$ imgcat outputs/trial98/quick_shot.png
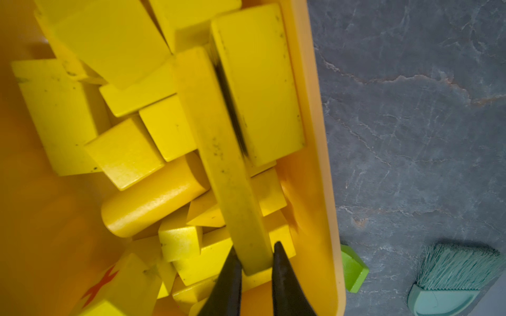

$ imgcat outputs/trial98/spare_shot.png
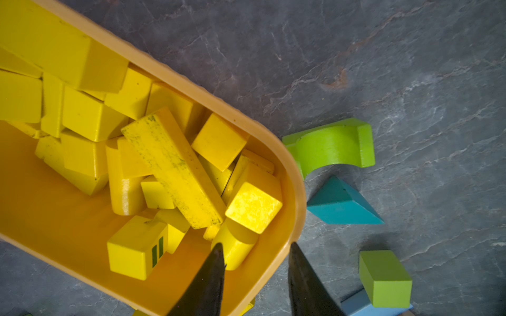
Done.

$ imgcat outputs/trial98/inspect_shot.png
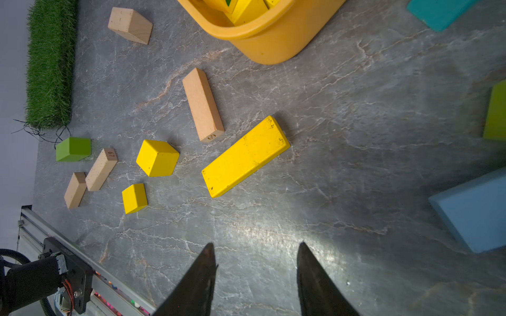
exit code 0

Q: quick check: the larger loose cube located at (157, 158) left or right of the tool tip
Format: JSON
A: {"estimate": "left"}
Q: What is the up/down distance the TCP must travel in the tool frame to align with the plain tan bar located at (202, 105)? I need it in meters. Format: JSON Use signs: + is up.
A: {"up_m": 0.046}
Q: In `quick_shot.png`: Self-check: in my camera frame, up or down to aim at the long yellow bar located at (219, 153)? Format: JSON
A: {"estimate": "up"}
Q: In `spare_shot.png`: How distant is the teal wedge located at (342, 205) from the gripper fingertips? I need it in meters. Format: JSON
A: {"estimate_m": 0.074}
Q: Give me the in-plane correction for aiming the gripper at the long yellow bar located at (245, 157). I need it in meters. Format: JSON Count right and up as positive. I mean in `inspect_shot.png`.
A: {"right_m": -0.009, "up_m": 0.013}
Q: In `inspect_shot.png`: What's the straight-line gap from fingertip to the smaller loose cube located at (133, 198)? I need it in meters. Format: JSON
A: {"estimate_m": 0.212}
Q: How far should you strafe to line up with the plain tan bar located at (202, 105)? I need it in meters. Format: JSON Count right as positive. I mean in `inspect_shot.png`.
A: {"right_m": -0.057}
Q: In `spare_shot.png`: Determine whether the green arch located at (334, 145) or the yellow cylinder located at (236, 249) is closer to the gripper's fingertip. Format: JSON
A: {"estimate": "yellow cylinder"}
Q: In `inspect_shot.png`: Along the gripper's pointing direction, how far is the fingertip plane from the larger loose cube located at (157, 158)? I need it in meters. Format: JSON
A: {"estimate_m": 0.111}
